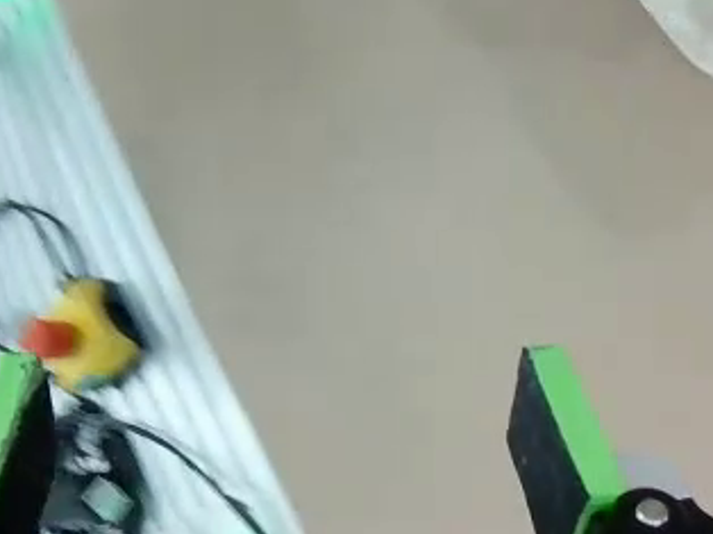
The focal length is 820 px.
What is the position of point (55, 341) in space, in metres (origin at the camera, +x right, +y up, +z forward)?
(-0.253, -0.067, 0.668)

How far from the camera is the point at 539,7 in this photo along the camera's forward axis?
0.389 metres

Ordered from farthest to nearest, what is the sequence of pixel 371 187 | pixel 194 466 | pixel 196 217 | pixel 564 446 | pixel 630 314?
pixel 194 466
pixel 196 217
pixel 371 187
pixel 630 314
pixel 564 446

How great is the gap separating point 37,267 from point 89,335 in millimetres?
162

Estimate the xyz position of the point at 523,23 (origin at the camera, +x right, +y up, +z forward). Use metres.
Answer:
(0.084, 0.119, 0.393)

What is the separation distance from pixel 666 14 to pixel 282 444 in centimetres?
30.6

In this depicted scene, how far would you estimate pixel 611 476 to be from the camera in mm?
107

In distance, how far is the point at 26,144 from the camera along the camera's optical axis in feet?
2.677

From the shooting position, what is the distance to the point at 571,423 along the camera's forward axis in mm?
119

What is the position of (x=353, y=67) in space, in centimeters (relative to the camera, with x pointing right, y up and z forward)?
(-0.1, 10.9, 44.4)

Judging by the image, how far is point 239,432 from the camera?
2.213 ft

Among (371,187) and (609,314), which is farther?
(371,187)

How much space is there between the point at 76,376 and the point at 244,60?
1.159 feet

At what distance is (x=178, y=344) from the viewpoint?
0.707 meters

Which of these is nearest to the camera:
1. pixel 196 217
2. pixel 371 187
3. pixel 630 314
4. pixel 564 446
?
pixel 564 446

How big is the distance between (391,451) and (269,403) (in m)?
0.082

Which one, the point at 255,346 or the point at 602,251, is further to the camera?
the point at 255,346

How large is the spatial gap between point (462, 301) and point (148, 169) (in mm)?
233

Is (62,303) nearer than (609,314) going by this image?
No

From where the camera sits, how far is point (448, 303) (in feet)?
1.367

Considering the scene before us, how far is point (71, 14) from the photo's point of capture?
1.863ft

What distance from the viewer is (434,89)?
0.420 meters

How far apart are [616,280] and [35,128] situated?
647 mm
